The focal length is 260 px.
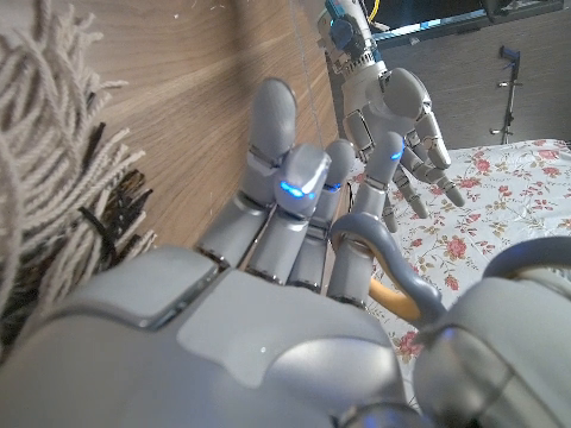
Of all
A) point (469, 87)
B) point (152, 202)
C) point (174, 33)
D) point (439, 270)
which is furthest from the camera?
point (469, 87)

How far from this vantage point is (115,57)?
0.226 m

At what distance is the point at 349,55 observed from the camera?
0.315 m

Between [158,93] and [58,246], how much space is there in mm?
141

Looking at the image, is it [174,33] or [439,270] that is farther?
[439,270]

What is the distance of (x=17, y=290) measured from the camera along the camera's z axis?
16.3 centimetres

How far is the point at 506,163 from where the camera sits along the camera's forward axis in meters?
0.913

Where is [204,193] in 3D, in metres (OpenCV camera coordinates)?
(-0.082, -0.020, 0.297)

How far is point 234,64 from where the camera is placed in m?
0.363

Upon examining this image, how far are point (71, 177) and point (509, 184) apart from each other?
1148 millimetres

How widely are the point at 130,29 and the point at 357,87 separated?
0.234 metres

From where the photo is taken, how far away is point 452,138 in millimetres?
1794

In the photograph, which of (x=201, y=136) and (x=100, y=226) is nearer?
(x=100, y=226)

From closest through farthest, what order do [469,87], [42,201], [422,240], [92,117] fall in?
[42,201], [92,117], [422,240], [469,87]

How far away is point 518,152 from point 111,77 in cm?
127.5

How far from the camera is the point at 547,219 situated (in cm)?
69.6

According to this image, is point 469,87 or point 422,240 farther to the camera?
point 469,87

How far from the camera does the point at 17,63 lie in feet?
0.578

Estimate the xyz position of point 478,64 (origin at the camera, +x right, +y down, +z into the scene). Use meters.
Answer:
(1.198, -0.856, 1.488)

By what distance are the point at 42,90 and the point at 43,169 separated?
43 millimetres

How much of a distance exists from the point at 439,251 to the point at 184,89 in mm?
789

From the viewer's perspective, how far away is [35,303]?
169mm

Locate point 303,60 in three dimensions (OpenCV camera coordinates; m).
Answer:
(0.047, -0.318, 0.604)
